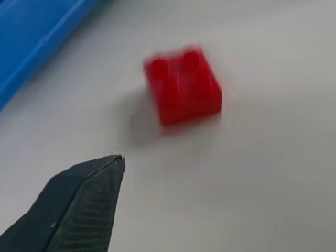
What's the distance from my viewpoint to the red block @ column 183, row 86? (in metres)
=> 0.180
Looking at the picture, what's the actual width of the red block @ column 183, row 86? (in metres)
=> 0.033
